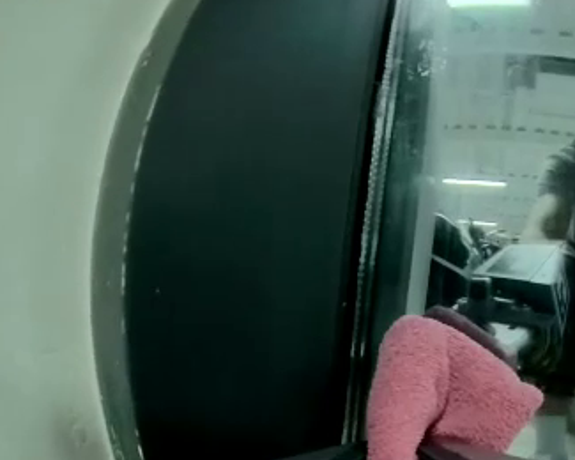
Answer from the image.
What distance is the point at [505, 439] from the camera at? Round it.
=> The camera is 6 cm from the point at [505, 439].
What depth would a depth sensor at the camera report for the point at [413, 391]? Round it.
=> About 8 cm from the camera.
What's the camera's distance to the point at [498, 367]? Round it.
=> Looks like 7 cm.
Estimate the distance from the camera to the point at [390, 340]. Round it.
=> Maybe 9 cm.
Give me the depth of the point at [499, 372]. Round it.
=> Depth: 7 cm.
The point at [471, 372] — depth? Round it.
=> I'd say 7 cm.
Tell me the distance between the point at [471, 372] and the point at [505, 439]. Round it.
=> Somewhere around 3 cm.
